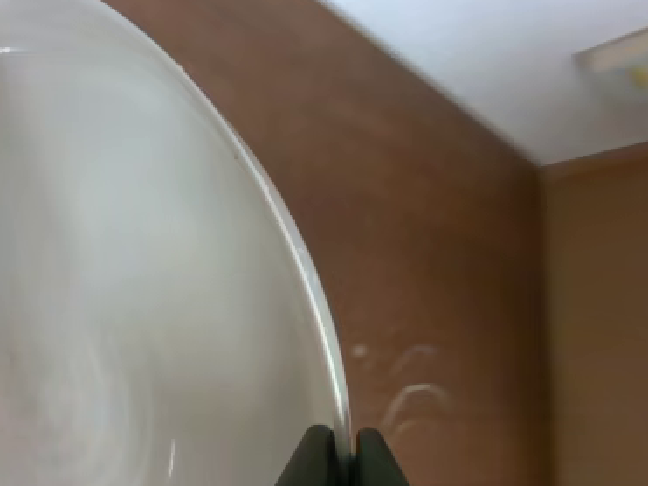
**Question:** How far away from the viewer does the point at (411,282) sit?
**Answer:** roughly 51.4 centimeters

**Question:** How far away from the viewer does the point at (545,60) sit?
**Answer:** roughly 55.7 centimeters

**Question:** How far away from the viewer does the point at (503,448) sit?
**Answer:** roughly 59.1 centimeters

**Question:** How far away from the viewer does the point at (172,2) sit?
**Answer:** roughly 36.6 centimeters

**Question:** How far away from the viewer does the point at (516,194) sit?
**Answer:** roughly 71.2 centimeters

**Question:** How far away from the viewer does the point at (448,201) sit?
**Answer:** roughly 58.4 centimeters

